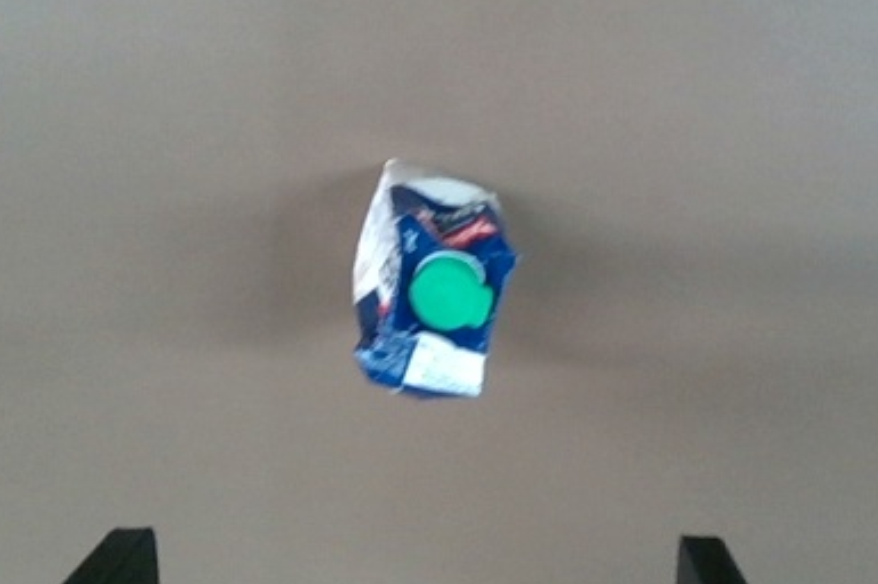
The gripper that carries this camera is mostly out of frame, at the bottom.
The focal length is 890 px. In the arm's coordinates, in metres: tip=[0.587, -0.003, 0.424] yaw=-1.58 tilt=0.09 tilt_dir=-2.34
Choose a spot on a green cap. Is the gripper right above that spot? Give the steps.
Green cap: pixel (450, 299)
Spot straight below the gripper: (422, 278)
Gap right in the picture: about 0.013 m
Gap up in the picture: about -0.010 m
Picture right, in the arm's axes = (cos(yaw), sin(yaw)) = (cos(-1.58), sin(-1.58)) = (-0.009, -1.000)
Picture up, in the arm's axes = (-sin(yaw), cos(yaw)) = (1.000, -0.009)
Move = gap right * picture right + gap up * picture up = 0.013 * (-0.009, -1.000) + (-0.010) * (1.000, -0.009) = (-0.010, -0.013) m
Goal = tip + move = (0.587, -0.003) + (-0.010, -0.013) = (0.577, -0.016) m
Distance to move = sqrt((-0.010)^2 + (-0.013)^2) = 0.016 m
Lined up (within 0.02 m)? 0.016 < 0.02, so yes
